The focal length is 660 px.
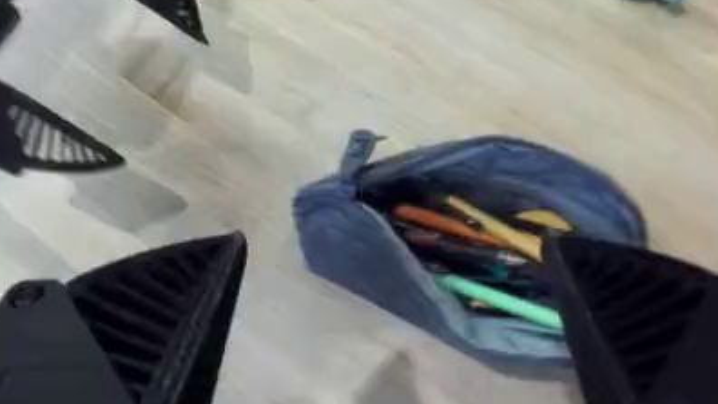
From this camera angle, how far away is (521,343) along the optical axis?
0.399 metres

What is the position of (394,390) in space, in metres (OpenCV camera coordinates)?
(0.024, 0.127, 0.449)

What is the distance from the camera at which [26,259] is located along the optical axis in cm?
51.1

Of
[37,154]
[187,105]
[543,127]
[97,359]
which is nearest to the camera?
[97,359]

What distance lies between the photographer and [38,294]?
14.4 centimetres

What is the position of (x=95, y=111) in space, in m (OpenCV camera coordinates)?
(-0.212, -0.073, 0.542)

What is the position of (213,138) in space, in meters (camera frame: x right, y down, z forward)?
(-0.114, -0.050, 0.523)

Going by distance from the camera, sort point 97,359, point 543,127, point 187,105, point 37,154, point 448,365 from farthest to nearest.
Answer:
point 187,105 → point 543,127 → point 448,365 → point 37,154 → point 97,359

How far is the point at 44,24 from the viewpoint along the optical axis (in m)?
0.574

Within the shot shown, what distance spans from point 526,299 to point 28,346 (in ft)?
1.093

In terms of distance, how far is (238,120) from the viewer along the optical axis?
52.5 centimetres

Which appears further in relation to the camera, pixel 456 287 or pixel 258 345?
pixel 258 345

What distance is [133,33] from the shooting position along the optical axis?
56.1 cm

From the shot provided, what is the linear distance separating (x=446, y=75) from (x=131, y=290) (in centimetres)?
40.1

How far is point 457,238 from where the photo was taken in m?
0.440

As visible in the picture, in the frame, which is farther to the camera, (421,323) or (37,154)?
(421,323)

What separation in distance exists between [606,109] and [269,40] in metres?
0.273

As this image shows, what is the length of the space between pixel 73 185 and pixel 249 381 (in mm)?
210

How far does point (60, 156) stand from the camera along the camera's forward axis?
0.401m

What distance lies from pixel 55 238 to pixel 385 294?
25.9 centimetres

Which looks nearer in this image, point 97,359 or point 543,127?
point 97,359

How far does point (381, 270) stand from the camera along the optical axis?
42.9cm

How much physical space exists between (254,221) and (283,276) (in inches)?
1.88
